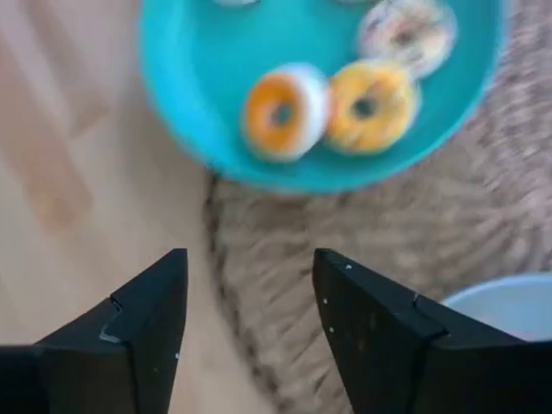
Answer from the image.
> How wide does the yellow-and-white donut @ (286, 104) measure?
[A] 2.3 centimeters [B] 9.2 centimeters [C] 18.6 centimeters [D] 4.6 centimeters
[D]
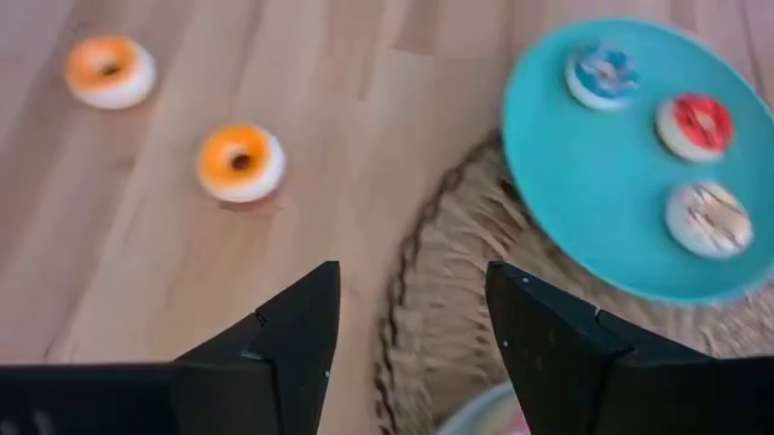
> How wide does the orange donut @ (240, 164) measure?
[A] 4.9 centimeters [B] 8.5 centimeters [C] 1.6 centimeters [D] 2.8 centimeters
[A]
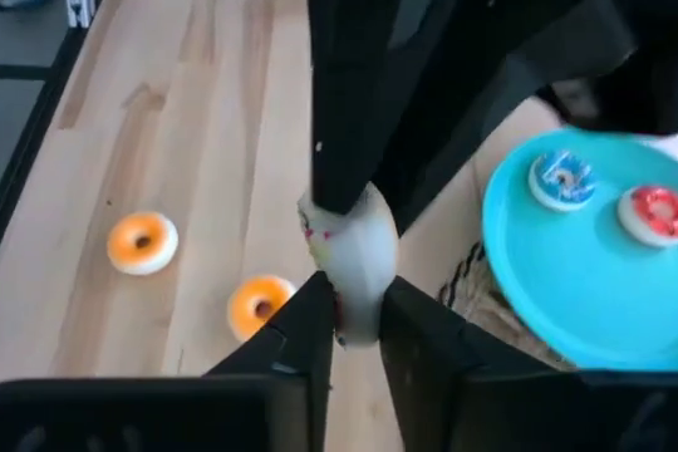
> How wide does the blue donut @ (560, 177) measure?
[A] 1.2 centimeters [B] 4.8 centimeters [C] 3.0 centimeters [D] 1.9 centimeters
[B]
